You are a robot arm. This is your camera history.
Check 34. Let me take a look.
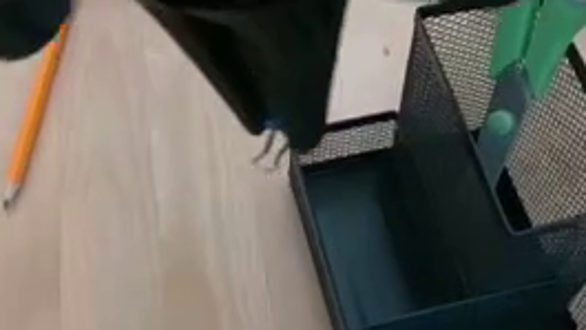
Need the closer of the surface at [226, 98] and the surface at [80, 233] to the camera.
Pretty sure it's the surface at [226, 98].
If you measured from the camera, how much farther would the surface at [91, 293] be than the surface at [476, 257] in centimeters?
Estimated 5.4 centimetres.
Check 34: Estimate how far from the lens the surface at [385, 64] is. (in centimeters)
Maybe 39.5 centimetres.
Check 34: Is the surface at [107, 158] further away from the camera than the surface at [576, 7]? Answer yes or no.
Yes
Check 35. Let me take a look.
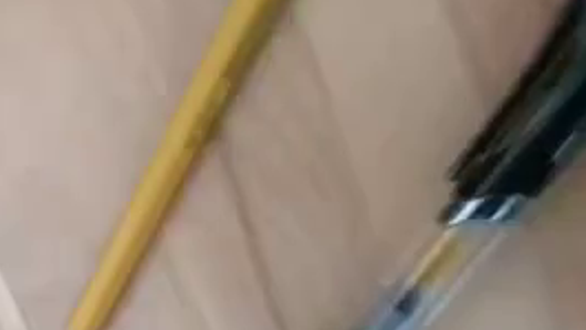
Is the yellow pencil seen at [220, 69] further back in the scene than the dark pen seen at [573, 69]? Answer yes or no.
Yes
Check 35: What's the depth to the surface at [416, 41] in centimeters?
The depth is 11.9 centimetres.
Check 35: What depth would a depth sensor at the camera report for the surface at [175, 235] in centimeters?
Somewhere near 14.7 centimetres.
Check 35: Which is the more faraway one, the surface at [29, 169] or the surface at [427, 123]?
The surface at [29, 169] is farther.
